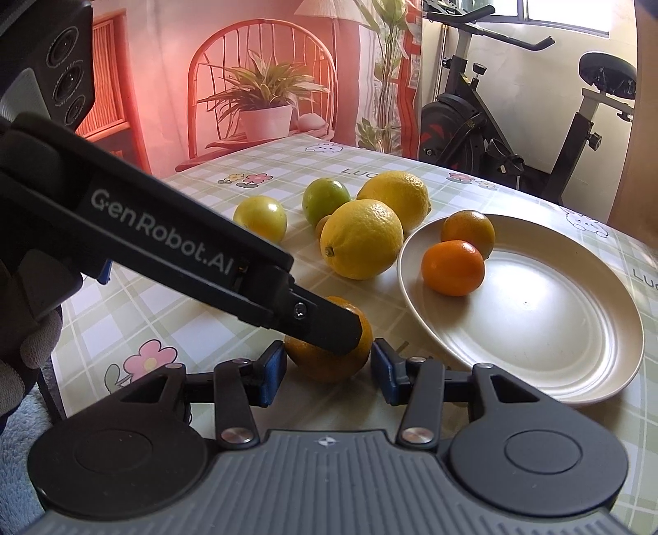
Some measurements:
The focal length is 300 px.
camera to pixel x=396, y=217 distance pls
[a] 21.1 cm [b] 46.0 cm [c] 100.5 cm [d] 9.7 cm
a

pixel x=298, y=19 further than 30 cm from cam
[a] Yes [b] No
a

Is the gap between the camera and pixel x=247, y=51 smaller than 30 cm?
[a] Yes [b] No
b

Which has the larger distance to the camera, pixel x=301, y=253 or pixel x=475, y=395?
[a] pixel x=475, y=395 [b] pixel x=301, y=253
b

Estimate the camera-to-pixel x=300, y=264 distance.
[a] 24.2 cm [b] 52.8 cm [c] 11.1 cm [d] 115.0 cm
a

